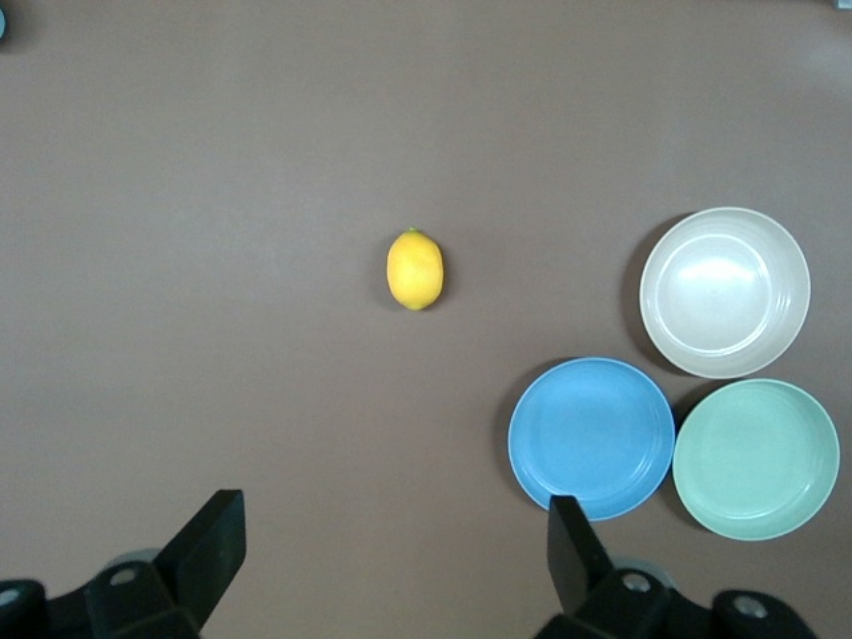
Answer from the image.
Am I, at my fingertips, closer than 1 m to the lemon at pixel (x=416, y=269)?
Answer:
yes
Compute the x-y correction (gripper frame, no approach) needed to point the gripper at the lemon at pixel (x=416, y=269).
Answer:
left: 0.006 m and up: 0.087 m
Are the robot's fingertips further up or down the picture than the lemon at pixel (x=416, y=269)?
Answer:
down
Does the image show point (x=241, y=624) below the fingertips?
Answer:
yes
